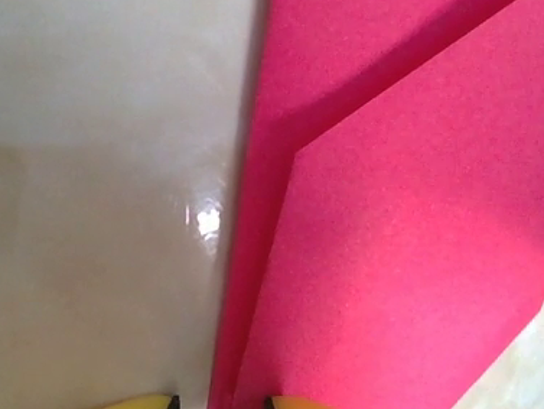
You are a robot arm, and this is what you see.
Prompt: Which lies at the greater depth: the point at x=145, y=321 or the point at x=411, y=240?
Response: The point at x=411, y=240

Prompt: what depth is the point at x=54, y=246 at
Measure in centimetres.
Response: 6.9 cm

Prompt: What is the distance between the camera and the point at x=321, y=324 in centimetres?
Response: 9.9 cm

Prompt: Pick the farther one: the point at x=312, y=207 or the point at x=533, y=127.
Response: The point at x=533, y=127

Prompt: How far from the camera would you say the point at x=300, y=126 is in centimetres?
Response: 8.1 cm

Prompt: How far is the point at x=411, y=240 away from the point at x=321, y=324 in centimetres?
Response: 2.2 cm

